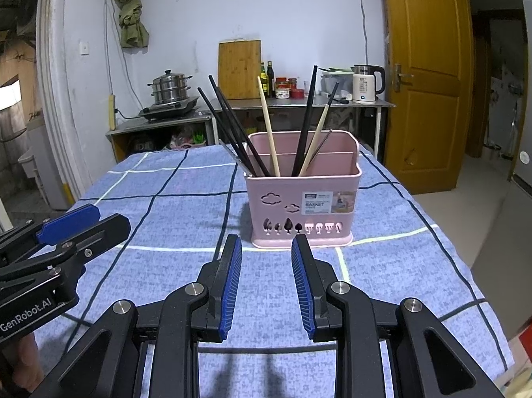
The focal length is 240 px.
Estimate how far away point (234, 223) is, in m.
0.387
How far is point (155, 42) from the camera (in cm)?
150.2
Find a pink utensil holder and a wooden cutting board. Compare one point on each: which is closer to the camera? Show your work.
Pink utensil holder: at (315, 204), depth ≈ 29.7 cm
Wooden cutting board: at (241, 57), depth ≈ 154.2 cm
Compare the depths: 29.7 < 154.2
Closer to the camera: pink utensil holder
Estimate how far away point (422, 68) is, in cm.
123.2
